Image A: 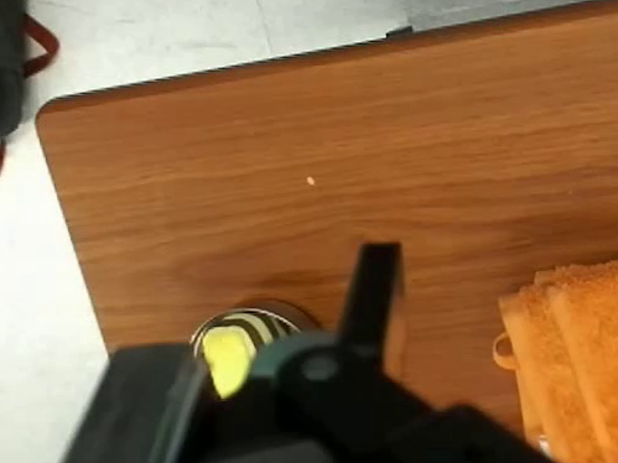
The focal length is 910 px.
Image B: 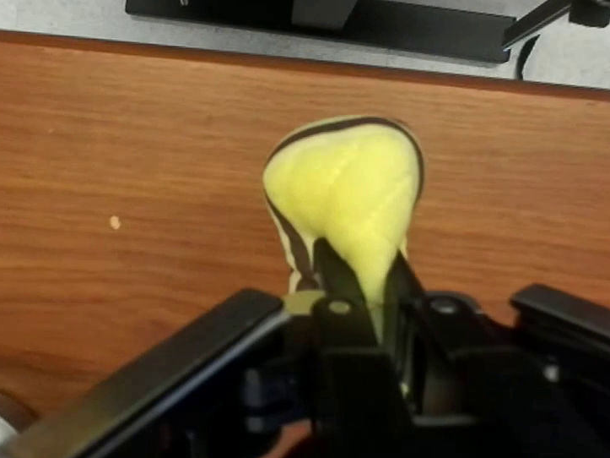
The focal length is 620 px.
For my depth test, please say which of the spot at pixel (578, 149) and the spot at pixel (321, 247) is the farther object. spot at pixel (578, 149)
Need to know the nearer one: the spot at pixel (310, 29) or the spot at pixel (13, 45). spot at pixel (13, 45)
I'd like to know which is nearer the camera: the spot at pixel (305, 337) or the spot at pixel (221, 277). spot at pixel (305, 337)
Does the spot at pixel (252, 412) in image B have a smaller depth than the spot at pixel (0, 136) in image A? Yes.
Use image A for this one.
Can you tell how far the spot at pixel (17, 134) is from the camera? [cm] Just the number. 160
